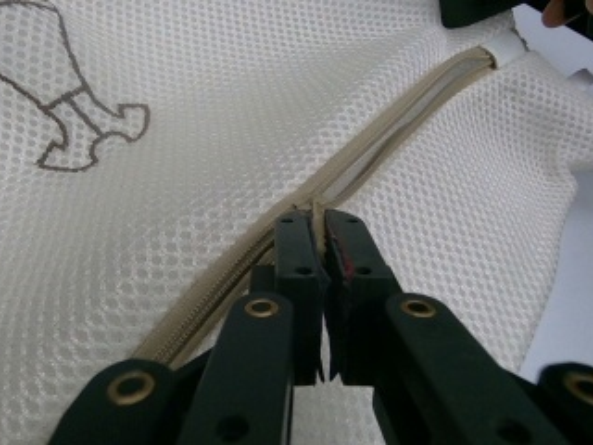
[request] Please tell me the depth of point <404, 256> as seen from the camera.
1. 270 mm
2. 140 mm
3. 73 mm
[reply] 2. 140 mm
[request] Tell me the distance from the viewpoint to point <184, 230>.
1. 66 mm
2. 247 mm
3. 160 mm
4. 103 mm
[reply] 4. 103 mm
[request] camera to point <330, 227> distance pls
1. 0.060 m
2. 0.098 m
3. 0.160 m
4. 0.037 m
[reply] 2. 0.098 m
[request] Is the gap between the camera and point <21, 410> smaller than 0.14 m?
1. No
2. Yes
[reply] 2. Yes
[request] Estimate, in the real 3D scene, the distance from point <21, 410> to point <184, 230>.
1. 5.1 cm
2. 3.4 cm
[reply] 1. 5.1 cm
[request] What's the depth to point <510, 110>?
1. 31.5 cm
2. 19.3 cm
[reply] 2. 19.3 cm
